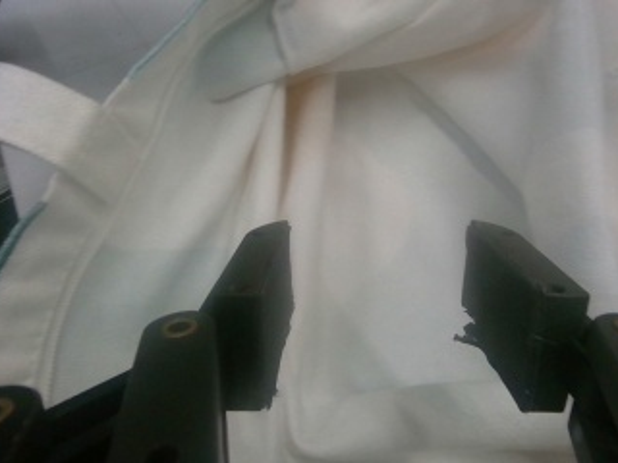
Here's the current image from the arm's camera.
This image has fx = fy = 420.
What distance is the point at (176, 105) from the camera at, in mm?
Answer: The depth is 178 mm.
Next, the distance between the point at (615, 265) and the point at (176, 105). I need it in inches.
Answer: 6.7 in
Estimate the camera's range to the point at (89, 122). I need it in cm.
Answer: The camera is 13.2 cm from the point at (89, 122).
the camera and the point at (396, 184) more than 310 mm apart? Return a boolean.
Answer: False
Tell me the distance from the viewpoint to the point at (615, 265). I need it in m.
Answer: The depth is 0.119 m.
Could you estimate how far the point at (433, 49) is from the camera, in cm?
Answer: Maybe 20.3 cm.
